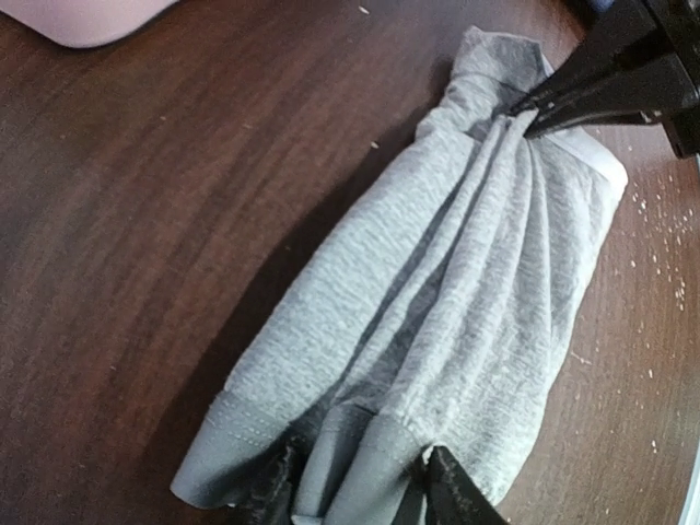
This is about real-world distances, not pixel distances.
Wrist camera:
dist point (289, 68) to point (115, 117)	6.6 centimeters
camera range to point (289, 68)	12.3 centimeters
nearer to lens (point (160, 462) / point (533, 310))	point (160, 462)
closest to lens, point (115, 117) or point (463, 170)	point (115, 117)
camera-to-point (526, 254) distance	13.0 centimeters
